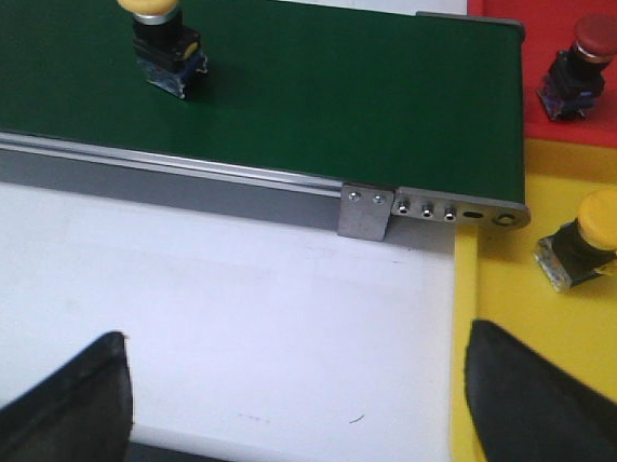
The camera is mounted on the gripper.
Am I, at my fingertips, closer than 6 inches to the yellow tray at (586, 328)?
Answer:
no
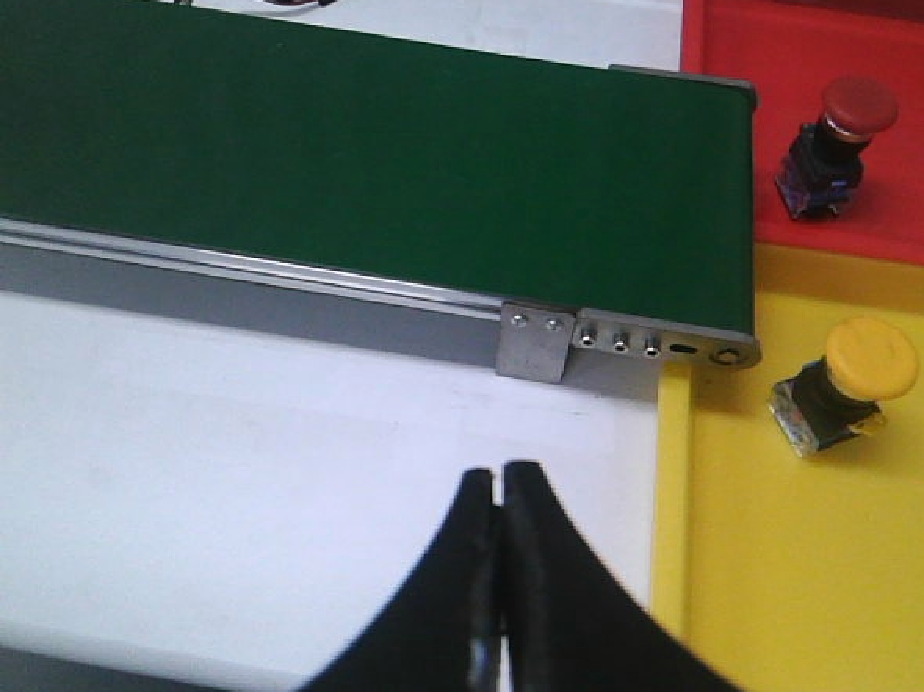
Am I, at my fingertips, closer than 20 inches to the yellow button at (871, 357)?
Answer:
yes
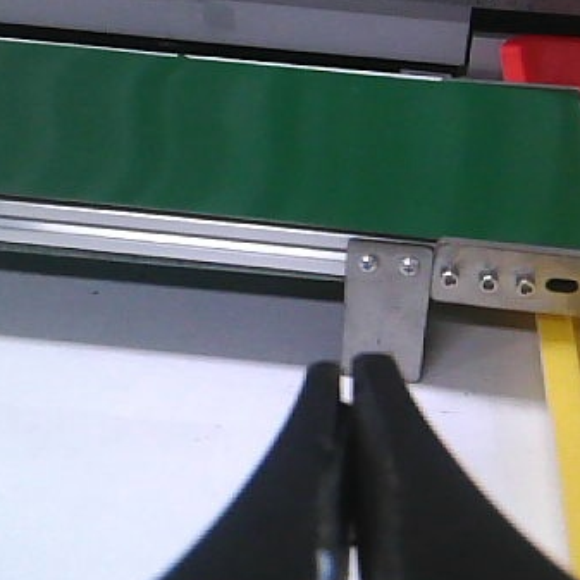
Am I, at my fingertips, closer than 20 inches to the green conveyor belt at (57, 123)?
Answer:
yes
